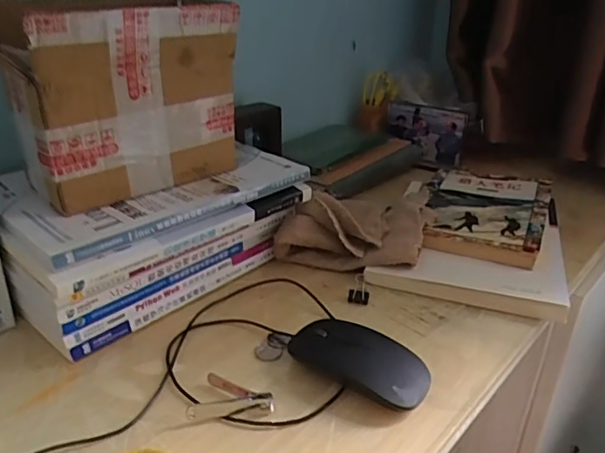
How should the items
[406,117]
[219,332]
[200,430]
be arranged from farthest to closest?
[406,117] > [219,332] > [200,430]

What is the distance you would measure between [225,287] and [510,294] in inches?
10.53

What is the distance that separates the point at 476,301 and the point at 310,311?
155 mm

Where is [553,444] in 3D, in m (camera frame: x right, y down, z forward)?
(0.542, 0.472, 1.112)

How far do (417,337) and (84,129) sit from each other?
12.62 inches

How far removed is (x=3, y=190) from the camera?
0.454 meters

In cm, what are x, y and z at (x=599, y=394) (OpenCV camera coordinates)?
(61.6, 34.8, 106.7)

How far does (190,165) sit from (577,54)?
0.695 metres

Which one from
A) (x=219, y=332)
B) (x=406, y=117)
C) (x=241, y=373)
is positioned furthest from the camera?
(x=406, y=117)

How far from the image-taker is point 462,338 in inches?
17.51

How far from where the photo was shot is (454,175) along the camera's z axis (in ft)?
2.354

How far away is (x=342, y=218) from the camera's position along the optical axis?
53.3cm

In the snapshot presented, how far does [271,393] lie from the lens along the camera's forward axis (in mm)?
376

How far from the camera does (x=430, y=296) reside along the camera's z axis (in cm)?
49.8

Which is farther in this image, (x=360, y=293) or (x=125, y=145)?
(x=360, y=293)

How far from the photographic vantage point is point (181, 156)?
0.466 m

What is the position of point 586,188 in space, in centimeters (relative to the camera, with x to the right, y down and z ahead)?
(39.8, -5.3, 72.2)

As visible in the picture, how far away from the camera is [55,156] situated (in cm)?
38.9

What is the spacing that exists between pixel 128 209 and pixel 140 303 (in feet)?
0.266

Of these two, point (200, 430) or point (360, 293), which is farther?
point (360, 293)

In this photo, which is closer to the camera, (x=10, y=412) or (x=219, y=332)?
(x=10, y=412)

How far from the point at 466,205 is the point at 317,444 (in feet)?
1.237

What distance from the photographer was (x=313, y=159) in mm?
694
